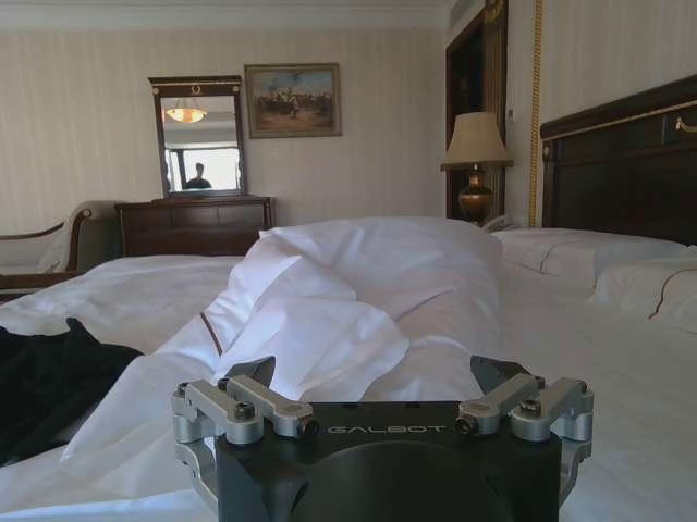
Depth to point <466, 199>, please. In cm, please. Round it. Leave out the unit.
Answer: 266
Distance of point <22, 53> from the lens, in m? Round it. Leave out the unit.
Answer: 3.44
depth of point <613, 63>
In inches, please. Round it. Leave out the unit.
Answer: 69
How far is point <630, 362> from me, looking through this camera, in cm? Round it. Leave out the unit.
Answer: 72
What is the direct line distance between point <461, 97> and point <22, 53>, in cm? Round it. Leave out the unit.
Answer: 362
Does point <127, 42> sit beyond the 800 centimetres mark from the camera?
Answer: No
